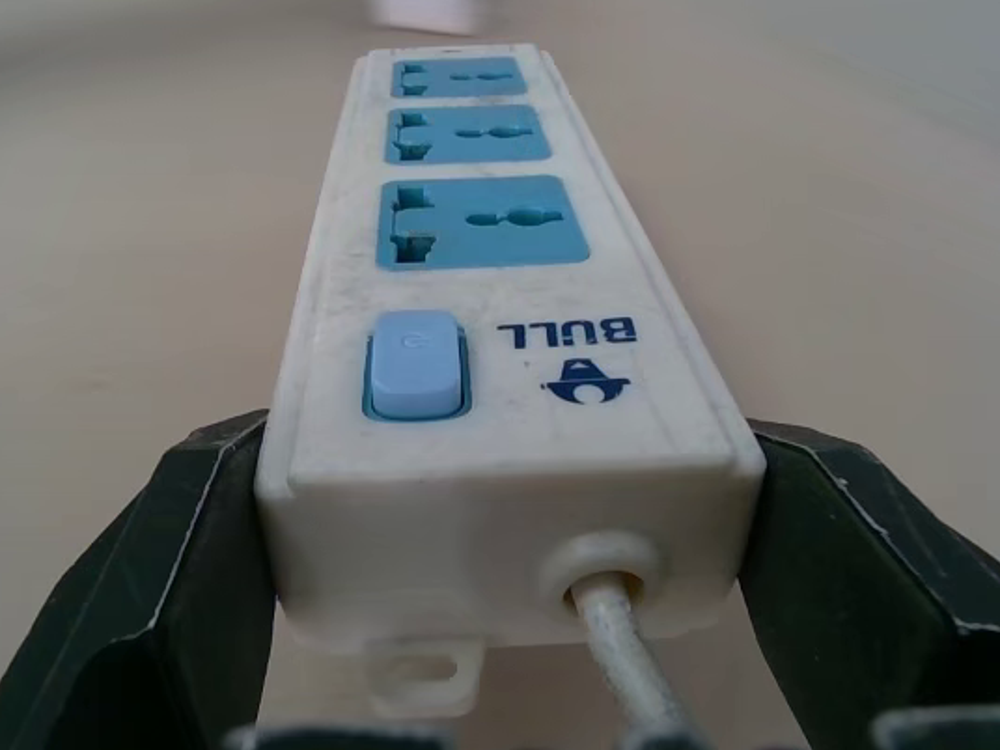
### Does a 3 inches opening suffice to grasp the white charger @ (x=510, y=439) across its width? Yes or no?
yes

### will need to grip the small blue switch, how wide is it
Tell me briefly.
Somewhere near 0.4 inches.

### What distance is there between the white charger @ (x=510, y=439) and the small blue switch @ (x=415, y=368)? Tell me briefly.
Roughly 0.6 inches.

